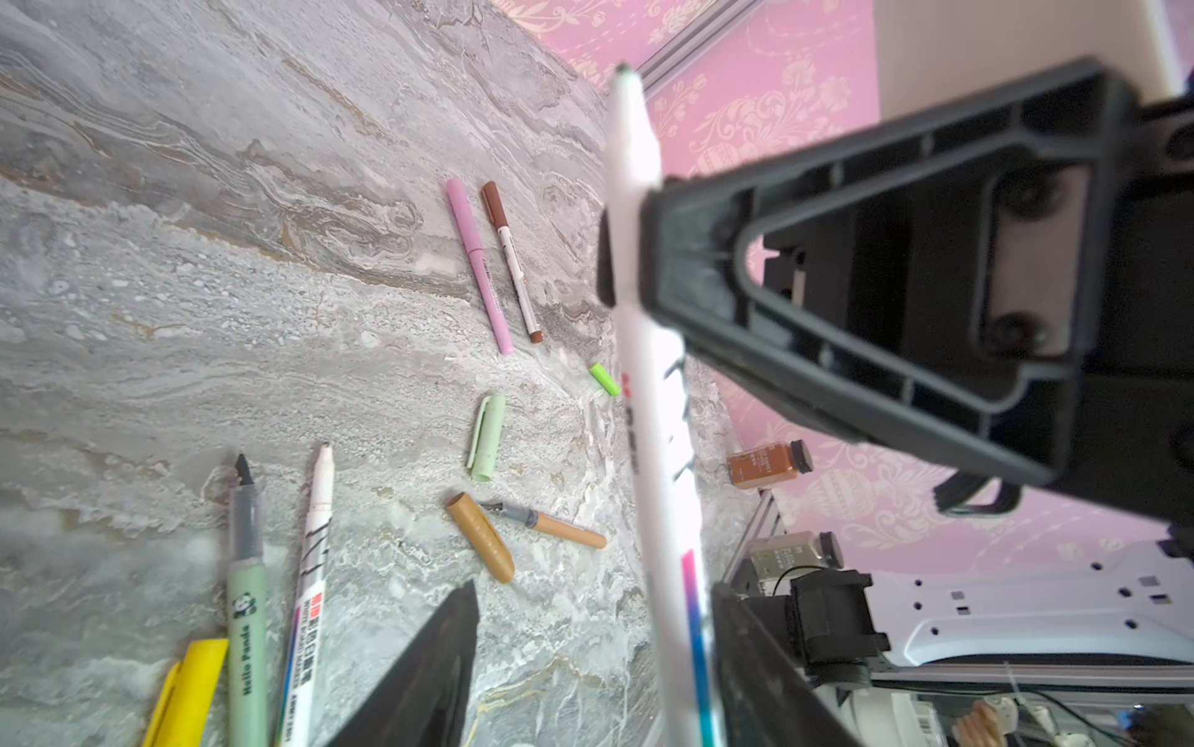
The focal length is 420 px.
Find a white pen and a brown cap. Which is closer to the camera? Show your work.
White pen: pixel (648, 346), depth ≈ 6.0 cm
Brown cap: pixel (491, 198), depth ≈ 36.9 cm
Depths: 6.0 < 36.9
Answer: white pen
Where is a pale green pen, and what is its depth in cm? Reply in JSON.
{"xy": [246, 556], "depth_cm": 16.4}
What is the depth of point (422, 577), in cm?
22.4
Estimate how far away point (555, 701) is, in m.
0.264
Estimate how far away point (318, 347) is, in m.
0.221
